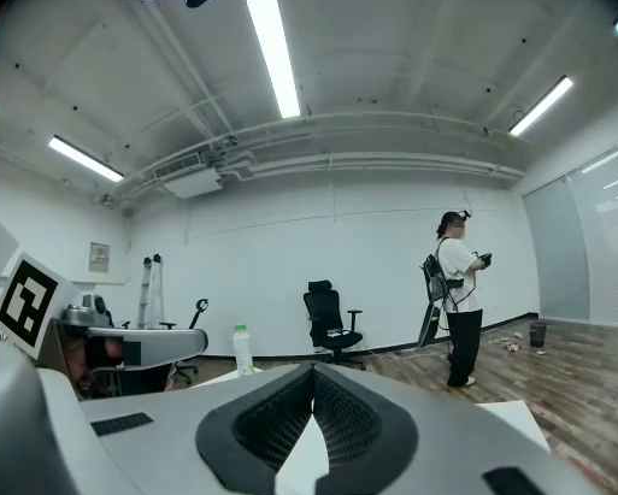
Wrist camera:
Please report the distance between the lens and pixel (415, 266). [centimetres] 248.9 centimetres
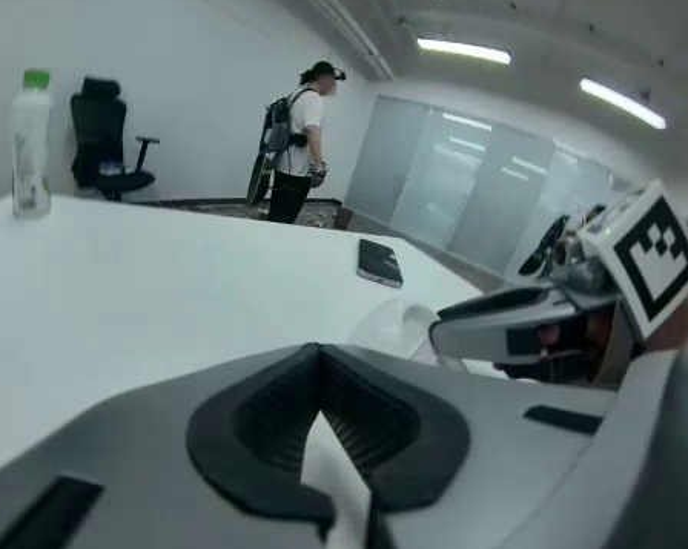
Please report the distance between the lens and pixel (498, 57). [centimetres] 181.1 centimetres
